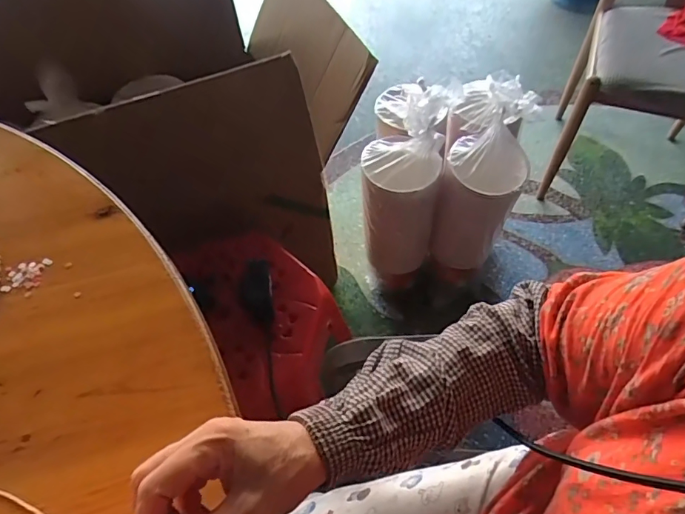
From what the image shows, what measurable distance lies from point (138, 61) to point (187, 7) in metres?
0.179

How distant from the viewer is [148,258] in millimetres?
460

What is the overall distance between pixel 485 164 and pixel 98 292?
708 mm

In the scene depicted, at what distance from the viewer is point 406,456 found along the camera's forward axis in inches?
13.08

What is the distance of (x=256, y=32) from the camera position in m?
1.069

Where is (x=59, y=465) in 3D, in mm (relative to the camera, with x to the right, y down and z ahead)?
(-207, 154, 361)

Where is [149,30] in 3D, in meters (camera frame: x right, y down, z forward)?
(-0.423, -0.501, 1.067)

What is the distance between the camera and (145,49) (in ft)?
3.579

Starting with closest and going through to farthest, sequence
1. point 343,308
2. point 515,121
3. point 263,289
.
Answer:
point 263,289
point 515,121
point 343,308

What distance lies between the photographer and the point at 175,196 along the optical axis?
3.239 ft

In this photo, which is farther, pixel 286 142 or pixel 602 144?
pixel 602 144

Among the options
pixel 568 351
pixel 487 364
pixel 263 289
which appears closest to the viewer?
pixel 568 351

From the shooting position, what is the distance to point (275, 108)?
2.568 feet

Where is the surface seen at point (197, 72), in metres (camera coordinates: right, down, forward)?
(-0.341, -0.440, 1.137)

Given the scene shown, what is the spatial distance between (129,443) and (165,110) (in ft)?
2.124

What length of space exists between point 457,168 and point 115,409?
730 millimetres

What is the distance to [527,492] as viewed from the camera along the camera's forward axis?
0.426 metres

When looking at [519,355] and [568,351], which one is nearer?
[568,351]

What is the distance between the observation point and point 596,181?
138.8cm

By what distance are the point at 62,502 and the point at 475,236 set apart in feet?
2.860

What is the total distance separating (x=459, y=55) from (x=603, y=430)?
1.668 metres

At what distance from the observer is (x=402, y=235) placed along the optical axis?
1.021 metres

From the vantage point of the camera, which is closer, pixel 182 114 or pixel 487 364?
pixel 487 364
